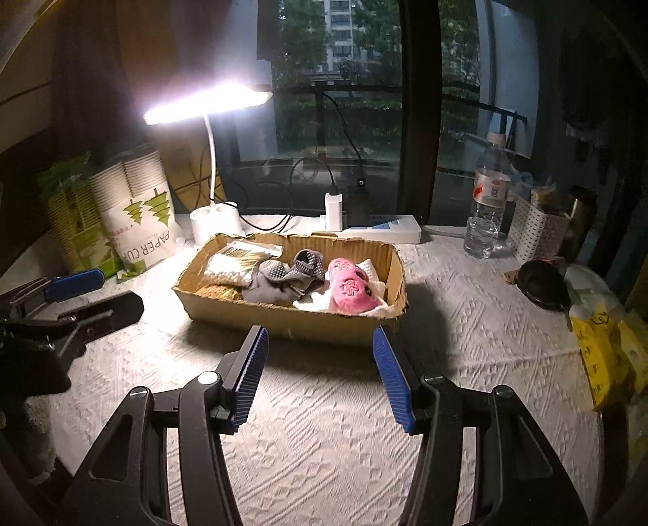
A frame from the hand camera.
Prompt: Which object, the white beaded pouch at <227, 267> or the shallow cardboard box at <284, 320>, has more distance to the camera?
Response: white beaded pouch

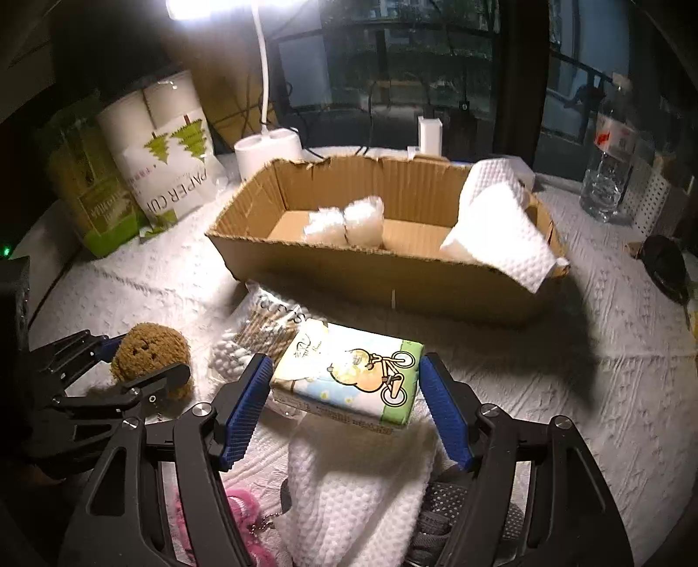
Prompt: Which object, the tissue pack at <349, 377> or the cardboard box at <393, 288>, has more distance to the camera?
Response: cardboard box

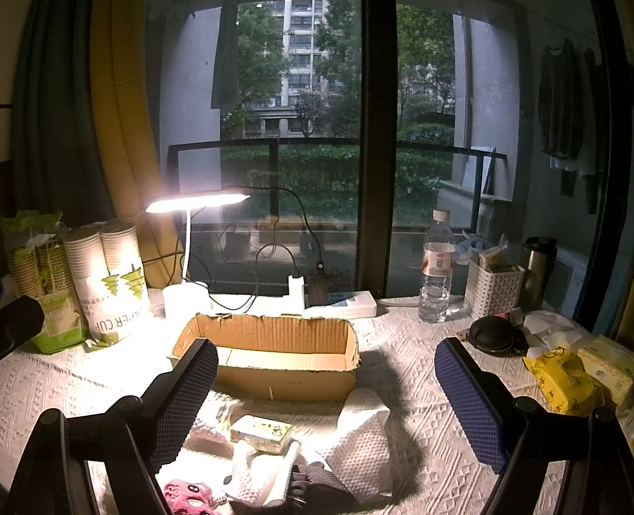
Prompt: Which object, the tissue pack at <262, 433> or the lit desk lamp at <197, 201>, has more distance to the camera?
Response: lit desk lamp

